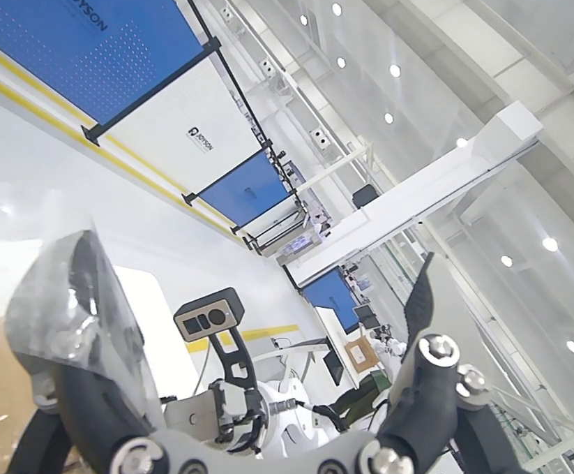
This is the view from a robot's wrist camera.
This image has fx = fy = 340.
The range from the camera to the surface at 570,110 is 14.1ft.
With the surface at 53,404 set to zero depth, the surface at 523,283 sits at 20.0ft.
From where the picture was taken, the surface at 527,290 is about 20.3ft away.
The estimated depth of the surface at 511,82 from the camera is 15.1ft.
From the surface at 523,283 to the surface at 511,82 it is 11.7ft.
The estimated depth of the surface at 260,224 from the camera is 15.7ft.
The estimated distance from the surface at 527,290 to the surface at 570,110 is 10.8ft.
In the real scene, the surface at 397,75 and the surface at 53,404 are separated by 23.0ft, point to point.
